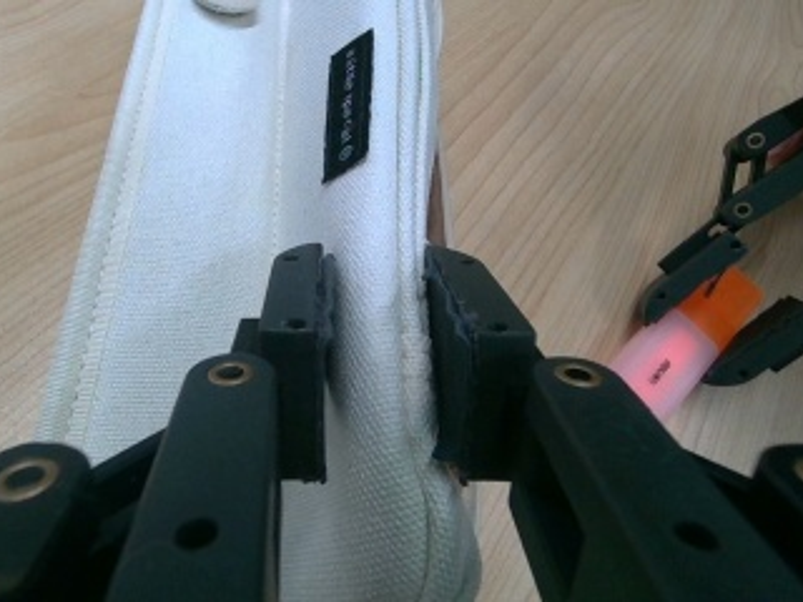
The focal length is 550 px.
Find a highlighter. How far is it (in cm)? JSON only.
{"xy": [686, 344], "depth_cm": 18.7}
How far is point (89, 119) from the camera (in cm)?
19.3
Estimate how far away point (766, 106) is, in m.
0.293
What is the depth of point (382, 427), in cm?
9.4
